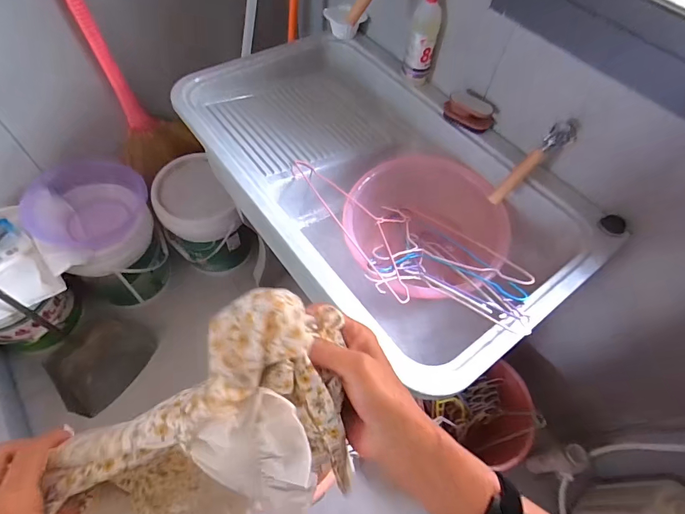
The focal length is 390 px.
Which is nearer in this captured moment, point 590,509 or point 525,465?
point 590,509

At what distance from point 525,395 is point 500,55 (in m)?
0.861

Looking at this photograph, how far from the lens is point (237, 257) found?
1.479 metres

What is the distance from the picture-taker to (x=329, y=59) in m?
1.065

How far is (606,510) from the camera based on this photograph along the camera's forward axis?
1020 millimetres

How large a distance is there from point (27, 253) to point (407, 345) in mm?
1130

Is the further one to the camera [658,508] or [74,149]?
[74,149]

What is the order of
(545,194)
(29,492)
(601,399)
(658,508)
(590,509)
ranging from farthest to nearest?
(601,399) → (590,509) → (658,508) → (545,194) → (29,492)

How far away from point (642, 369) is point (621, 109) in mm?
734

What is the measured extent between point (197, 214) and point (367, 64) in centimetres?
68.4

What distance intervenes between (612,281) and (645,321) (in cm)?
15.5

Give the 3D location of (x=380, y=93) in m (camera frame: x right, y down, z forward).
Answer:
(0.100, -0.435, 1.029)

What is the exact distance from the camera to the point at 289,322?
0.238 m

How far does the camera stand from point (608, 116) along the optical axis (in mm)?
692

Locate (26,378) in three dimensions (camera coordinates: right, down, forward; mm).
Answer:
(-1006, 386, 1228)

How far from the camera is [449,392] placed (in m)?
0.566

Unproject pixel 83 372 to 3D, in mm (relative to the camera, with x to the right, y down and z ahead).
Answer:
(-849, 378, 1267)

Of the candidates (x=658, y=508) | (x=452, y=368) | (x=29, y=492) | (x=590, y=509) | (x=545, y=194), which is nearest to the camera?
(x=29, y=492)

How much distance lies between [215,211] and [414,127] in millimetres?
657

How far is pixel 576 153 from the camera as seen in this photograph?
0.780 meters

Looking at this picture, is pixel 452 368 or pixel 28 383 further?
pixel 28 383

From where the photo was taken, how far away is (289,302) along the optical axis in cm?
25.0

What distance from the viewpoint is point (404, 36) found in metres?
0.966
